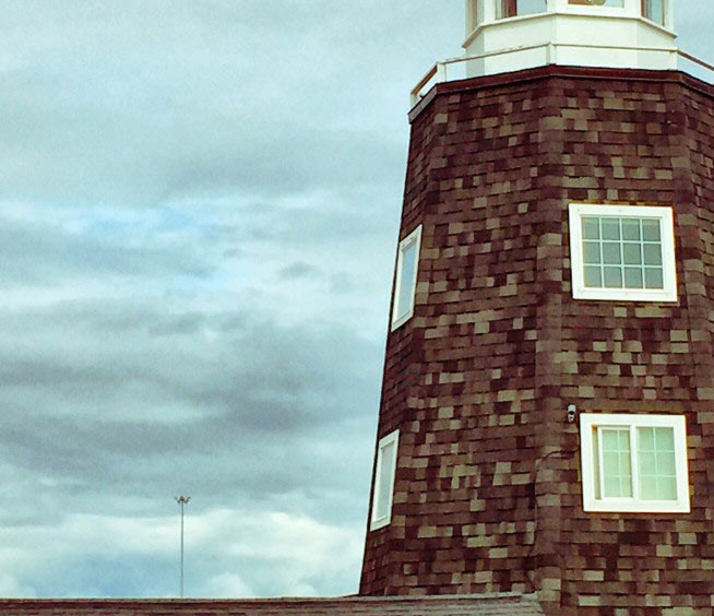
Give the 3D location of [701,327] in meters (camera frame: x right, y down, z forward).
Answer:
(5.38, 0.30, 30.62)

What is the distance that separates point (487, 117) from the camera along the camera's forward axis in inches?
1270

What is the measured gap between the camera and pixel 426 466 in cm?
3084

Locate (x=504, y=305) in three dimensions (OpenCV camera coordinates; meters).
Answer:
(2.34, -0.04, 30.99)

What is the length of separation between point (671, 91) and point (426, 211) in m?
4.43

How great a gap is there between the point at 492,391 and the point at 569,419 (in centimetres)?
135

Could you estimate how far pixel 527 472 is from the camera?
29.9 metres

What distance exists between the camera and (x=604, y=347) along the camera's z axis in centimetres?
3043

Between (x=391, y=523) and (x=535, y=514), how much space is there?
8.79ft

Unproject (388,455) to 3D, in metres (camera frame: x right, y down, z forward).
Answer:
(0.51, 2.43, 32.13)

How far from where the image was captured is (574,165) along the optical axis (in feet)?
103

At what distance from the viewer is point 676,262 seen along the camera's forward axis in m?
31.1

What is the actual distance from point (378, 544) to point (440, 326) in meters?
3.75

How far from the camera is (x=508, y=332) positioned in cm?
3079

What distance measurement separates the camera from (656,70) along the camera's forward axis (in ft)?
105

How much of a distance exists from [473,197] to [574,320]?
2.85m

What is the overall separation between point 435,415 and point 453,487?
1247 mm

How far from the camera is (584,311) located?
30.6 metres
